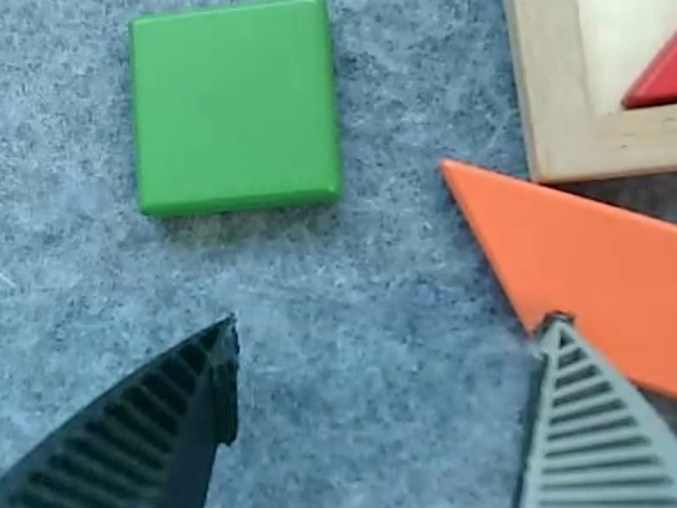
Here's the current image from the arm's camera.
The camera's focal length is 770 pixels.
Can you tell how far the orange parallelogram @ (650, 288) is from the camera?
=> Roughly 4.8 in.
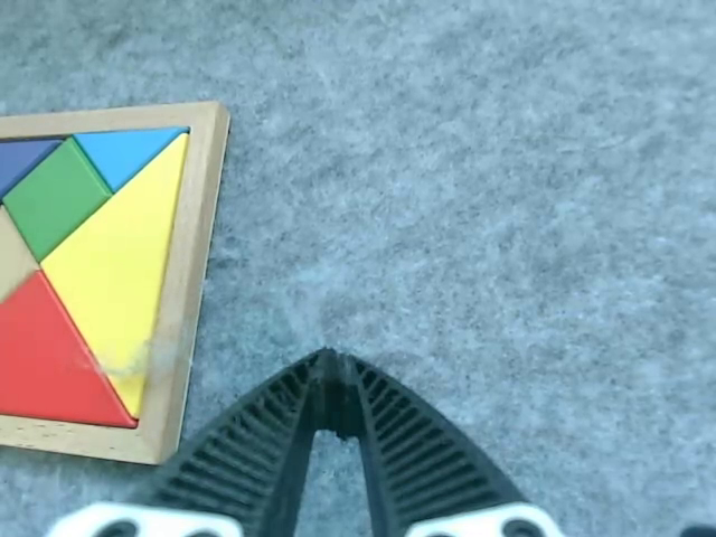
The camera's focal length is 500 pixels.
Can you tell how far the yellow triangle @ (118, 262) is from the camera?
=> Roughly 6.6 in.
